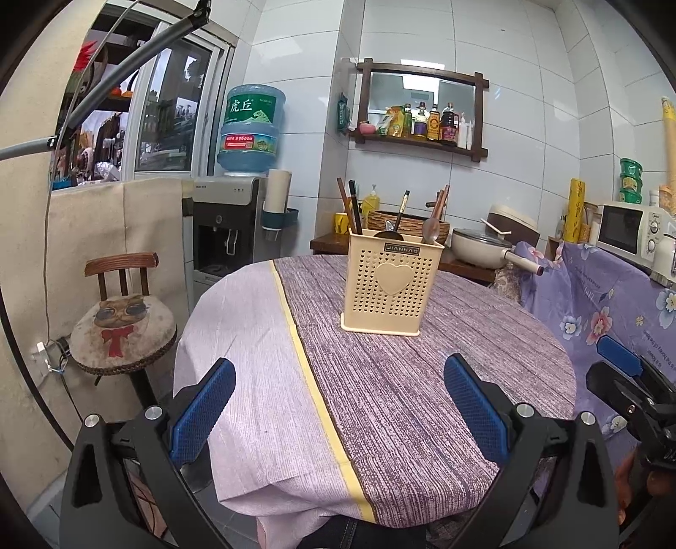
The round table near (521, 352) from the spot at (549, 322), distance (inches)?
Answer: 25.8
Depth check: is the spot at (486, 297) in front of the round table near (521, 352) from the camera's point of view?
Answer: no
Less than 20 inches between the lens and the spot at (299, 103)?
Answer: no
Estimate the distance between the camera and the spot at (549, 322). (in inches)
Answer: 30.5
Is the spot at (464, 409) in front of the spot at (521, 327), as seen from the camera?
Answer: yes
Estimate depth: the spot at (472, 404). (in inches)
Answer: 3.1
